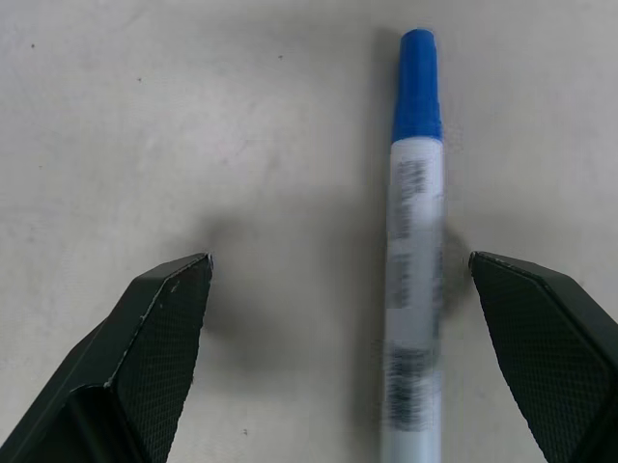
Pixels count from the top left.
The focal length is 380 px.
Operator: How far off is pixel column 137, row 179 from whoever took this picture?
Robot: The distance between the lens and pixel column 137, row 179 is 4.2 inches.
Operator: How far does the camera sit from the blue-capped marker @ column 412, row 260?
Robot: The blue-capped marker @ column 412, row 260 appears at a camera distance of 3.8 inches.
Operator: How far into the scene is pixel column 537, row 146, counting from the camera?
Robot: The depth of pixel column 537, row 146 is 4.2 inches.
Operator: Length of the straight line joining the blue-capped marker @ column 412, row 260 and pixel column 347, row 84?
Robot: Straight-line distance, the blue-capped marker @ column 412, row 260 to pixel column 347, row 84: 2.1 inches.
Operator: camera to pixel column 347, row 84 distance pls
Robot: From the lens, pixel column 347, row 84 is about 4.3 inches away.
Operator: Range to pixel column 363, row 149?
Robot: The camera is separated from pixel column 363, row 149 by 4.2 inches.
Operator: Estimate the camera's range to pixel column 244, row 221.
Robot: Relative to the camera, pixel column 244, row 221 sits at a depth of 4.2 inches.
